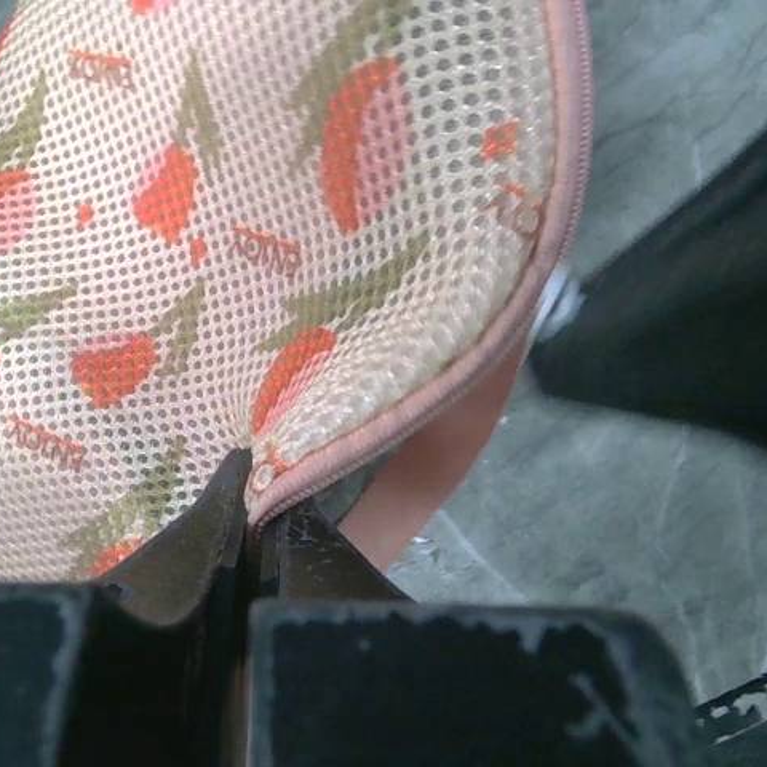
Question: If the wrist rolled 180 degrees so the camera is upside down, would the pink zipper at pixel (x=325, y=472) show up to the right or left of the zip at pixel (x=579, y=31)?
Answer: right

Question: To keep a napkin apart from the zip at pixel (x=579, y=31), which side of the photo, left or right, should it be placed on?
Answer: left

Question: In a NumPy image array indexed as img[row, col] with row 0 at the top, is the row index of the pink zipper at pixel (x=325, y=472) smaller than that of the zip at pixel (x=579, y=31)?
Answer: no

